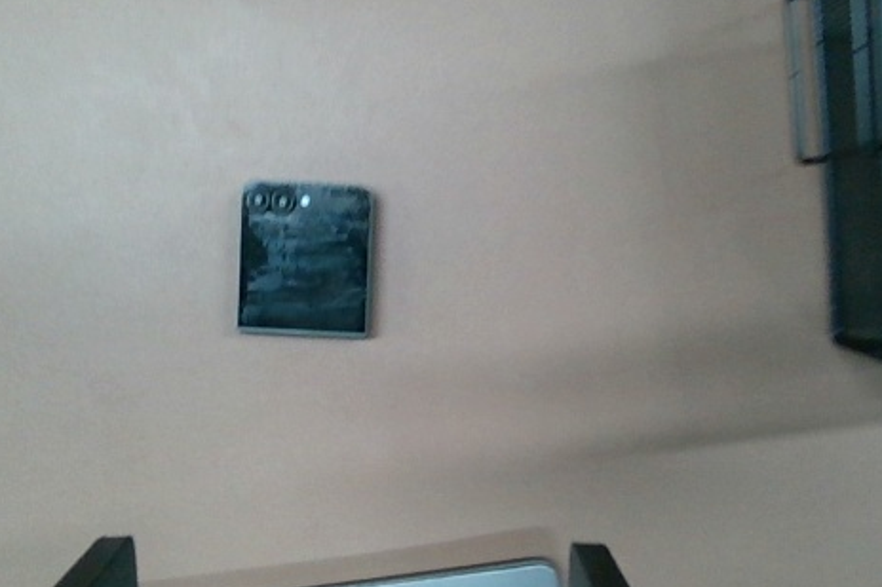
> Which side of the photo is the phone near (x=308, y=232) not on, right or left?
right
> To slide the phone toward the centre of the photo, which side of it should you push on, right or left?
left
